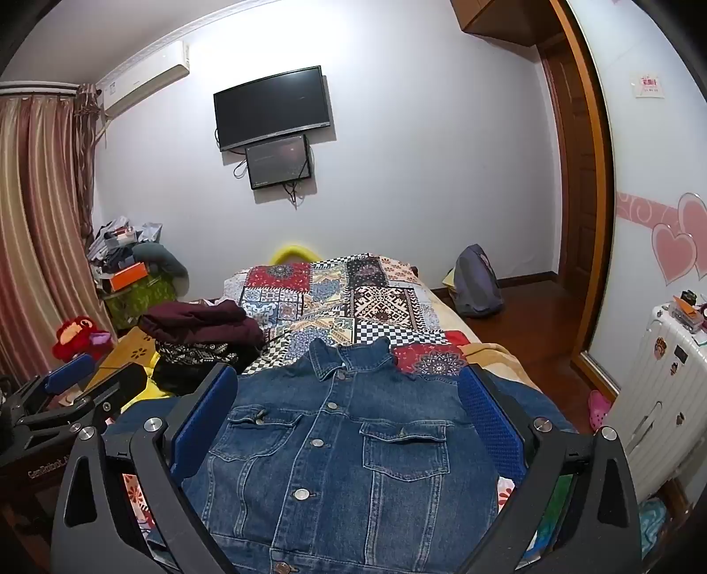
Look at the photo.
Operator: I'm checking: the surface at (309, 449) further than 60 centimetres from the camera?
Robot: no
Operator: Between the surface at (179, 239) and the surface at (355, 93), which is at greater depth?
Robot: the surface at (179, 239)
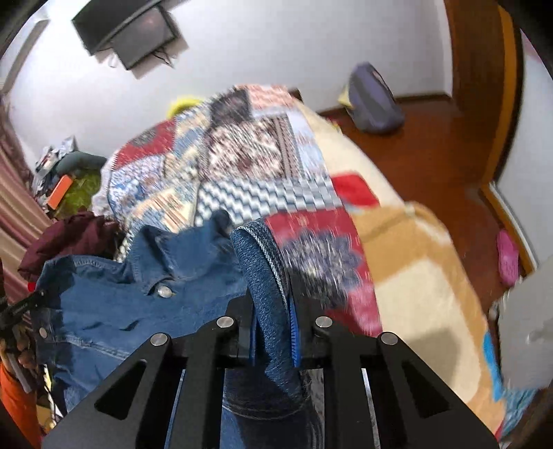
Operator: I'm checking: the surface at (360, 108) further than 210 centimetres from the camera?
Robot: no
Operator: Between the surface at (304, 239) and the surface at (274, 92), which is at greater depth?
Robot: the surface at (274, 92)
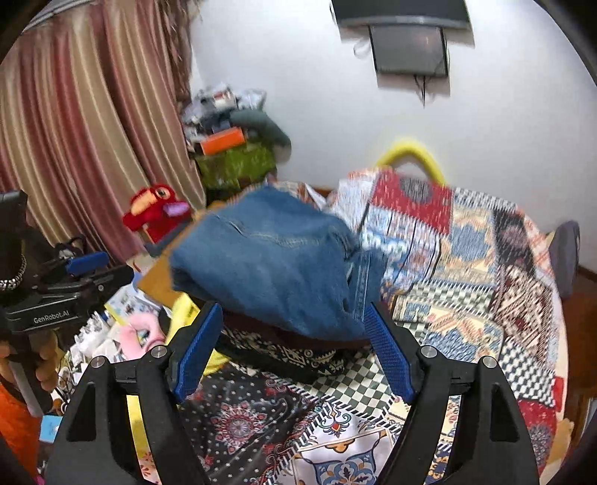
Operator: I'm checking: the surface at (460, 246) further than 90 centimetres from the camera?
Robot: no
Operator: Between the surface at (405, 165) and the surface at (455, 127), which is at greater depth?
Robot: the surface at (405, 165)
